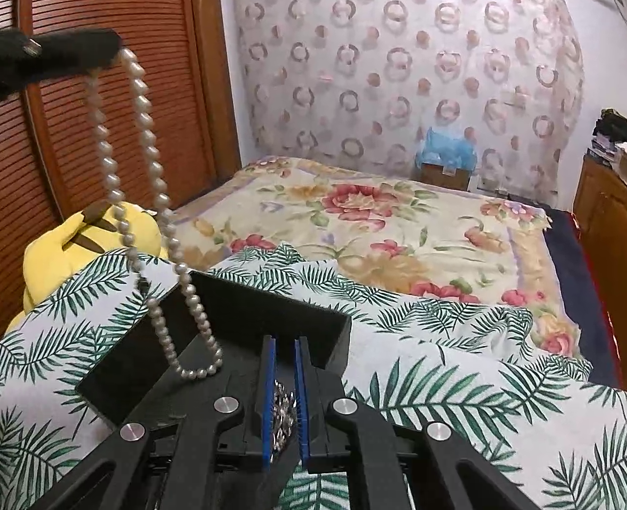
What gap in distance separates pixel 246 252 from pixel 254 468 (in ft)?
2.503

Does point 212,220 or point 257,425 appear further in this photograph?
point 212,220

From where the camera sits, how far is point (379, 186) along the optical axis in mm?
1170

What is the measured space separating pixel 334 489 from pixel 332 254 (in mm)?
677

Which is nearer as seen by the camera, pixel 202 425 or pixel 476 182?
pixel 202 425

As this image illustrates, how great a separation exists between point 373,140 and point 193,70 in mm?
1220

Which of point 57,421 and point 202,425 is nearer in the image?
point 202,425

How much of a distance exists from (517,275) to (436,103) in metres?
1.330

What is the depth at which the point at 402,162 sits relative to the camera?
186.3 cm

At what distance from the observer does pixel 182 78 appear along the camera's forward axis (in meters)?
0.959

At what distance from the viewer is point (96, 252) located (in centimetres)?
53.3

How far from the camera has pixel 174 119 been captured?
38.84 inches

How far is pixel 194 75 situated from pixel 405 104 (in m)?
1.252

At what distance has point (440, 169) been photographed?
1579mm

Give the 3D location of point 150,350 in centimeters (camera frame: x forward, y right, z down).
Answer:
(18.5, -11.5, 6.8)

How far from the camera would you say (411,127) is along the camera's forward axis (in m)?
1.724

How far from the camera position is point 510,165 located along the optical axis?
153.6cm

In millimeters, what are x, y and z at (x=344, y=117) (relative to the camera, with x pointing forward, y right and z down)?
(1832, 217, -899)

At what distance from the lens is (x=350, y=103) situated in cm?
176.6

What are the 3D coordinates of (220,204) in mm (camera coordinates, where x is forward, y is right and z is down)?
(988, -315, -174)

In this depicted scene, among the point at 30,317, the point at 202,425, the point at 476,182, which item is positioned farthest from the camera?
the point at 476,182

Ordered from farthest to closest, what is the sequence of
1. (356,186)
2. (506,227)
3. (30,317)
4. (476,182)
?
(476,182) > (356,186) > (506,227) > (30,317)

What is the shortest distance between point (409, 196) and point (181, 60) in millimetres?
1037
